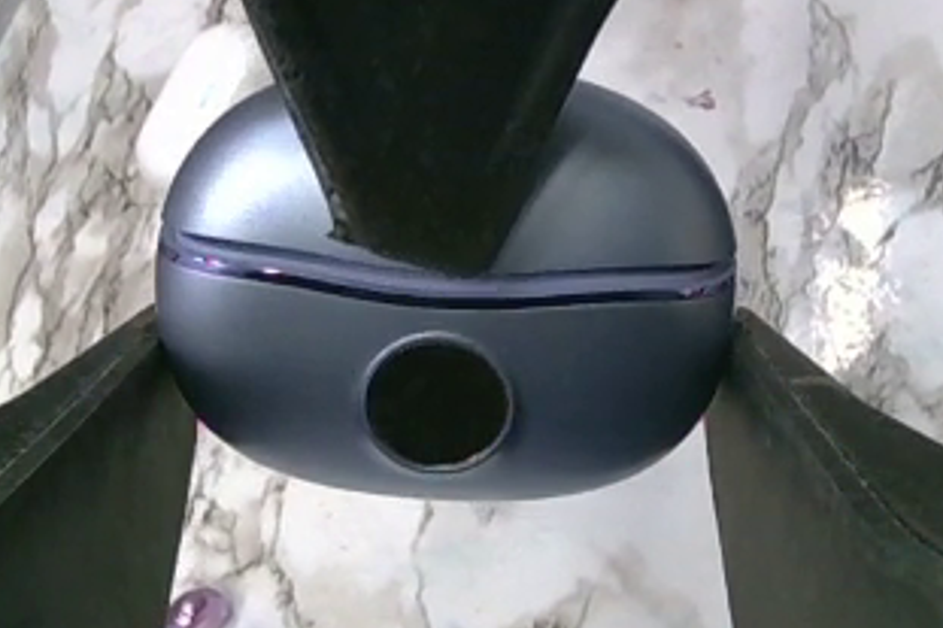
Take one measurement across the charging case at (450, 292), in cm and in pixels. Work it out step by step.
Real span ≈ 6.1 cm
Edges: (159, 292), (732, 292)
Span in pixels = 732 - 159 = 573 px
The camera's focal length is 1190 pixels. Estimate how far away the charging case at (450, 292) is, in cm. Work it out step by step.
Distance = focal length × real span / span in pixels = 1190 × 6.1 / 573 = 12.7 cm
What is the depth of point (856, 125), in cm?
33.1
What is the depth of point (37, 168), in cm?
45.3
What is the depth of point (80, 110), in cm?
45.9
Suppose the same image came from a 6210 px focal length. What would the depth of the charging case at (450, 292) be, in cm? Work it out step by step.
Distance = focal length × real span / span in pixels = 6210 × 6.1 / 573 = 66.1 cm
